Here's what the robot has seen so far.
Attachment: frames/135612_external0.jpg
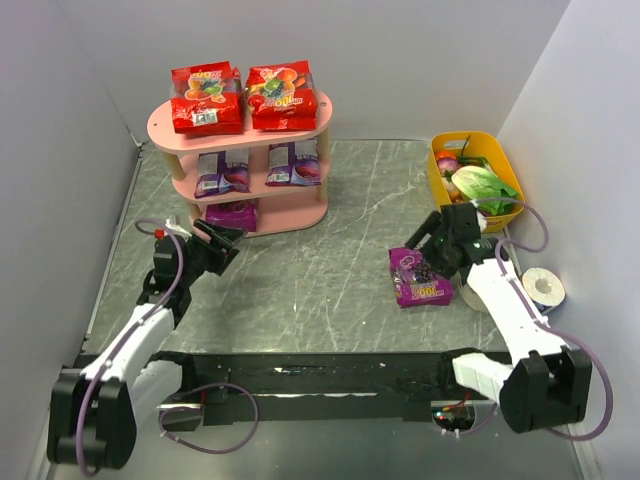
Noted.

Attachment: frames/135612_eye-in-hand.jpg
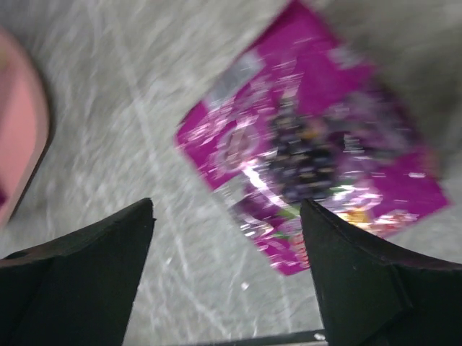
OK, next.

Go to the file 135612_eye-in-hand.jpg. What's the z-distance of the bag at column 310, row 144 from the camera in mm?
Approx. 180 millimeters.
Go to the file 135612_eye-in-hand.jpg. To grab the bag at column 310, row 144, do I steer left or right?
Right.
